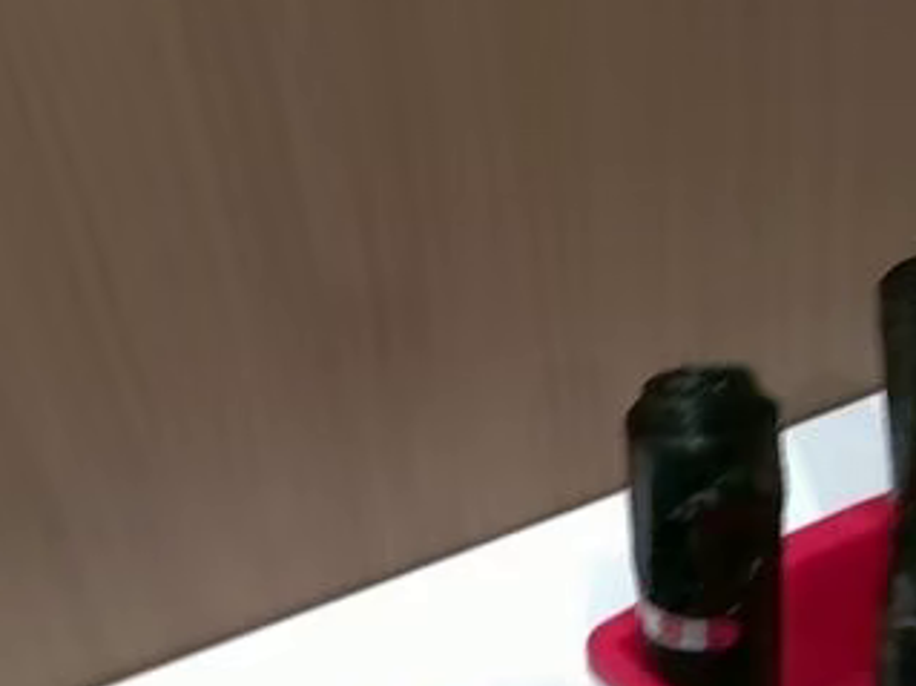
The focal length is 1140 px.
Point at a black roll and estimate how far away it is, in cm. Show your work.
Position in the image: (702, 423)
Opposite edges: (639, 574), (780, 568)
Apparent size = sqrt((780 - 639)**2 + (574 - 568)**2) = 141 px
Real size ~ 3.8 cm
Distance from the camera = focal length * real size / apparent size = 1140 * 3.8 / 141 = 30.7 cm
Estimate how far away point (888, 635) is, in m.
0.234
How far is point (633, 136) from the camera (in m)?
0.479
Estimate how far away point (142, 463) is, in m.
0.456
